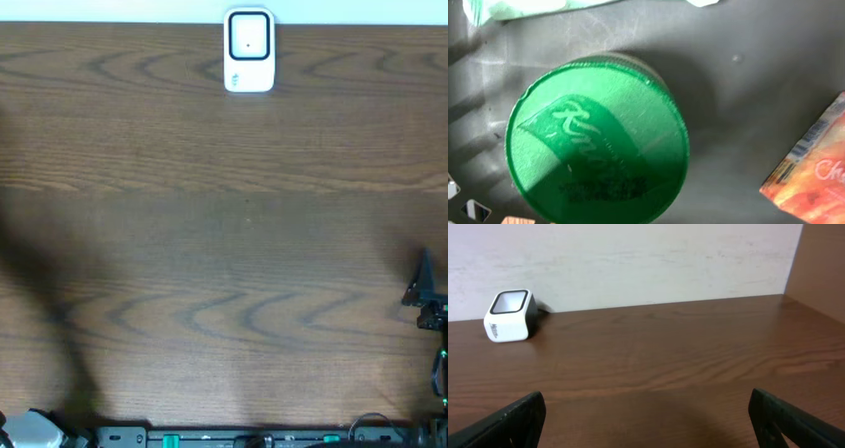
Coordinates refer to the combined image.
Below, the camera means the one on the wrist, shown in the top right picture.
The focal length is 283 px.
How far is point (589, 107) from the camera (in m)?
0.090
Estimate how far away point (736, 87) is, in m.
0.166
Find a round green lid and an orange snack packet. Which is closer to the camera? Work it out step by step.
Round green lid: pixel (599, 148), depth ≈ 9.4 cm
Orange snack packet: pixel (831, 169), depth ≈ 15.1 cm
Comparison: 9.4 < 15.1
Closer: round green lid
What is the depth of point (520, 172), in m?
0.100
